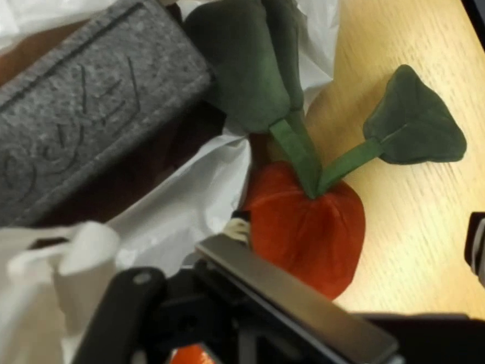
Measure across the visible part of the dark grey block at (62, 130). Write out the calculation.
True size ≈ 5.1 cm
Edge pixels: (20, 74), (96, 175)
Size in the image = √((96 - 20)² + (175 - 74)²) = 126 px
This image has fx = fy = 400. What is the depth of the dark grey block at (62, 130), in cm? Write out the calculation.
Distance = focal length × true size / size in the image = 400 × 5.1 / 126 = 16.2 cm
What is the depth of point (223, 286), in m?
0.10
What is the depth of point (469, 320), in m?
0.09
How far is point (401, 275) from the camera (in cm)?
25.5
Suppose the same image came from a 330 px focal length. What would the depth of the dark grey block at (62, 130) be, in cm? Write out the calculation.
Distance = focal length × true size / size in the image = 330 × 5.1 / 126 = 13.4 cm
